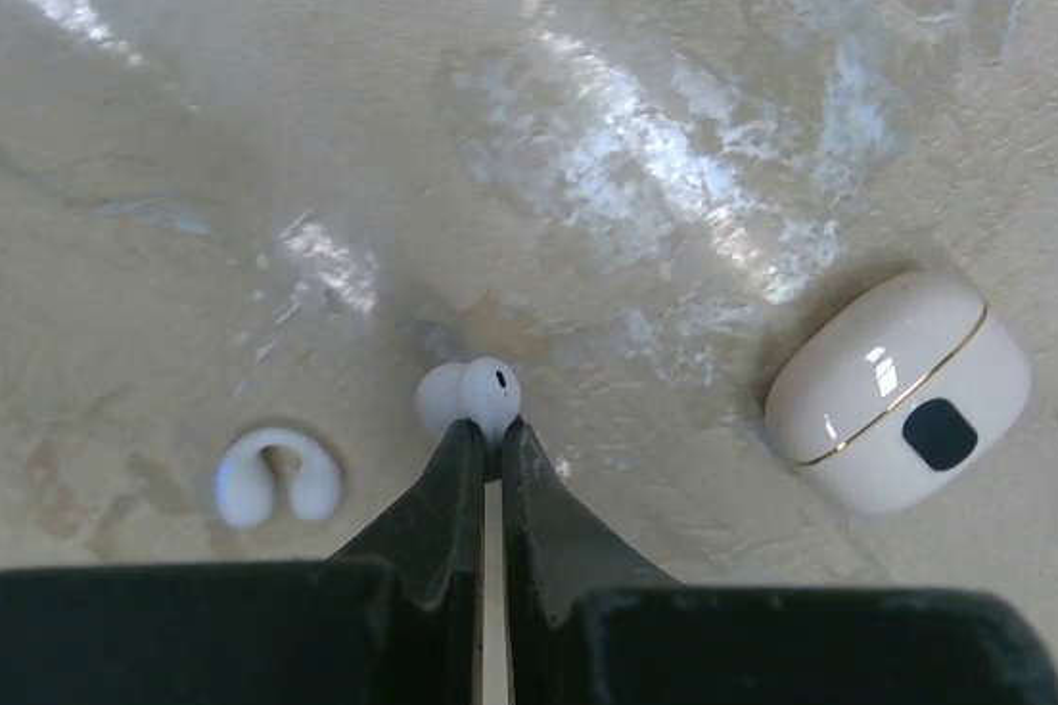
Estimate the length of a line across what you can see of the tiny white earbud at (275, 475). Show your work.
Real span ≈ 2.7 cm
Opposite edges: (217, 482), (337, 469)
Span in the image = √((337 - 217)² + (482 - 469)²) = 121 px
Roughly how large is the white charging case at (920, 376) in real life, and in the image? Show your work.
Real span ≈ 5.0 cm
Opposite edges: (804, 474), (992, 316)
Span in the image = √((992 - 804)² + (474 - 316)²) = 246 px
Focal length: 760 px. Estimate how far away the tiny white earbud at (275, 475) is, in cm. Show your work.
Distance from the camera = focal length · real span / span in the image = 760 · 2.7 / 121 = 17.0 cm
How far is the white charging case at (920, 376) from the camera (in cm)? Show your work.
Distance from the camera = focal length · real span / span in the image = 760 · 5.0 / 246 = 15.4 cm
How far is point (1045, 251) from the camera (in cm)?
17.2
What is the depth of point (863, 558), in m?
0.196
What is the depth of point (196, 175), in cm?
15.8
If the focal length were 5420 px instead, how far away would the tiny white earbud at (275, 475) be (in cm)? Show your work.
Distance from the camera = focal length · real span / span in the image = 5420 · 2.7 / 121 = 120.9 cm
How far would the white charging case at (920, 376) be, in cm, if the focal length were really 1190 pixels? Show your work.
Distance from the camera = focal length · real span / span in the image = 1190 · 5.0 / 246 = 24.2 cm
